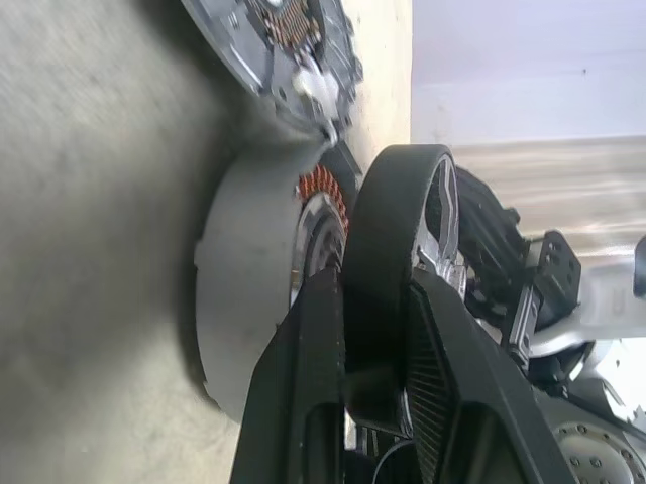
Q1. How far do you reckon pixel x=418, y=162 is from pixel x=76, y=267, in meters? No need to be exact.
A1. 0.08 m.

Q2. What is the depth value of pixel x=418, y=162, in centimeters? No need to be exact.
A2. 10 cm.

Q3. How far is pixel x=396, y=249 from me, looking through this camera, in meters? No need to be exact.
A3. 0.08 m.

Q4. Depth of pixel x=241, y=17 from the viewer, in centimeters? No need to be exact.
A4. 9 cm.

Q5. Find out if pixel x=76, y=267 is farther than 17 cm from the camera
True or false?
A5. False.

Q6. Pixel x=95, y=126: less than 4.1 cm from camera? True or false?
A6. False.

